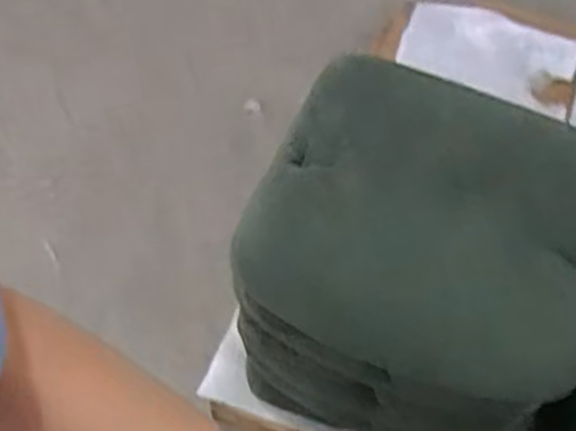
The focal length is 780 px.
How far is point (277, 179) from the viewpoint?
1.050 meters

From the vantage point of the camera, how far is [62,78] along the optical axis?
1844mm

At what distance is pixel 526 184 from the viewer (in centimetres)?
101.7

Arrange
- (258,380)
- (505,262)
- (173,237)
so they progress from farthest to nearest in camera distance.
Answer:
(173,237) > (258,380) > (505,262)

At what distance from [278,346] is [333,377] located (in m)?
0.087

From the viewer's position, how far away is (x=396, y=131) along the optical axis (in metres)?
1.074

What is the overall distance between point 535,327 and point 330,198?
0.994 ft

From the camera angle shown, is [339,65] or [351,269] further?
[339,65]

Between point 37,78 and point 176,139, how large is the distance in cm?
38.6

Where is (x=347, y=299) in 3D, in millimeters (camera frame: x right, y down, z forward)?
(73, 103, 960)

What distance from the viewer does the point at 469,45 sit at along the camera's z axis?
5.784 ft

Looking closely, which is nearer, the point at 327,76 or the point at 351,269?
the point at 351,269

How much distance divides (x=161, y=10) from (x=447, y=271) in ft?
4.125

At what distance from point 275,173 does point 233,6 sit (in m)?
1.059

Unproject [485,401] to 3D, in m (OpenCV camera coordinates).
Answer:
(0.244, 0.231, 0.960)

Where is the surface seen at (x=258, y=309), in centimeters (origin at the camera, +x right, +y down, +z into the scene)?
(-3.8, 12.0, 99.7)

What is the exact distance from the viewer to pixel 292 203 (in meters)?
1.027

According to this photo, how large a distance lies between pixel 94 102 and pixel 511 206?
3.623 feet

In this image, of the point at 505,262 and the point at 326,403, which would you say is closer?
the point at 505,262

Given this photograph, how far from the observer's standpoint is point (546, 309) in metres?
0.917

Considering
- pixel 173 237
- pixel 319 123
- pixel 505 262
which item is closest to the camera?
pixel 505 262

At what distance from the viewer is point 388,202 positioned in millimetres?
1017

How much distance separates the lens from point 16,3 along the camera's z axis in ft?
6.421
